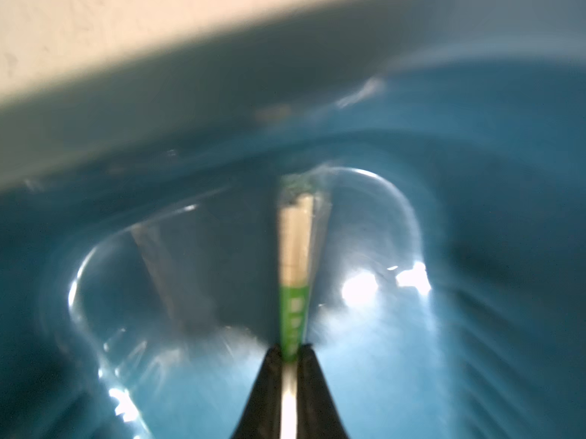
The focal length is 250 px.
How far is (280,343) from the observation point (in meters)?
0.099

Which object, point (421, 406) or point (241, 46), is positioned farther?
point (421, 406)

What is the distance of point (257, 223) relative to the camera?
0.279ft

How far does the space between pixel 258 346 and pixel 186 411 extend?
0.044 meters

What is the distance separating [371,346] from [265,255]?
0.186 ft

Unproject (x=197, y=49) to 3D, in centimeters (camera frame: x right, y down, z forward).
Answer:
(-2.8, -4.7, 7.4)

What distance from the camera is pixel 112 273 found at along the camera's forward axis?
8.8cm

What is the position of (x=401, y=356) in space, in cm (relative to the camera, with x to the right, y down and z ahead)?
(4.5, 5.3, 10.5)

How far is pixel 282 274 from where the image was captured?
9.1 cm

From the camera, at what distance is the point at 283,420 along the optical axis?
0.102 metres

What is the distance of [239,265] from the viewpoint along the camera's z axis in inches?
3.51

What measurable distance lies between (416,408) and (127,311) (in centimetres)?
12.7

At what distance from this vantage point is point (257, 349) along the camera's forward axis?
0.099 meters

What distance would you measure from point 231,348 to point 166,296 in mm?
31

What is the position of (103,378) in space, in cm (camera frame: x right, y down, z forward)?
(-7.5, 5.9, 9.9)

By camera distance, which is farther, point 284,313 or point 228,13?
point 284,313

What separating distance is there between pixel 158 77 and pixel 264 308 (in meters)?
0.080

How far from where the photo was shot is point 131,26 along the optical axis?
71 millimetres

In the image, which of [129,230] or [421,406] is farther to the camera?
[421,406]

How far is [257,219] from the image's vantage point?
0.278 feet

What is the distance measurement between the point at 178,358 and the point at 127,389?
25 mm
